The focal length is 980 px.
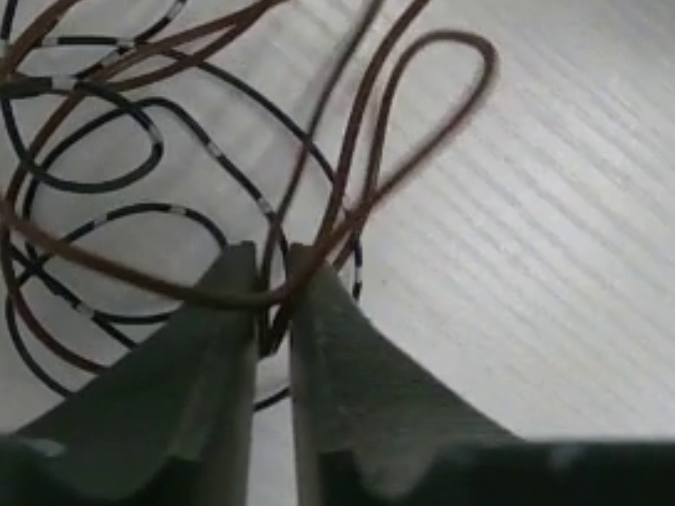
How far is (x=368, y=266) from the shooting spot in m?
0.175

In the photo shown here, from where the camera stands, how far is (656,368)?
188 mm

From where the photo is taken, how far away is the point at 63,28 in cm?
15.9

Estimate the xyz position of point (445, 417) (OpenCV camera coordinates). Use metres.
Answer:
(0.008, 0.014, 0.084)

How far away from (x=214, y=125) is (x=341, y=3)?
0.100ft

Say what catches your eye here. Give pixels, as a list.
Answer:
- cables (199,80)

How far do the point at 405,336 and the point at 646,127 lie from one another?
0.191 ft

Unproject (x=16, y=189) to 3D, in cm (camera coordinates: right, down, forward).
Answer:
(-5.6, -1.1, 16.2)

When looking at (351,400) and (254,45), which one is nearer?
(351,400)

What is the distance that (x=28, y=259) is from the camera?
16.5cm

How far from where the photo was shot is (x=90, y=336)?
6.66 inches

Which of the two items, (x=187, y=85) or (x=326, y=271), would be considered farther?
(x=187, y=85)

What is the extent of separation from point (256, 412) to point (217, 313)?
0.068 meters

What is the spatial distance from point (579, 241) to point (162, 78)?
0.266 ft

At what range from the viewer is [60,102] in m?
0.161

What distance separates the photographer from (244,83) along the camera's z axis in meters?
0.166

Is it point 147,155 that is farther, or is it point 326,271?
point 147,155

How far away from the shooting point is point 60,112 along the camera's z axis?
0.530 ft
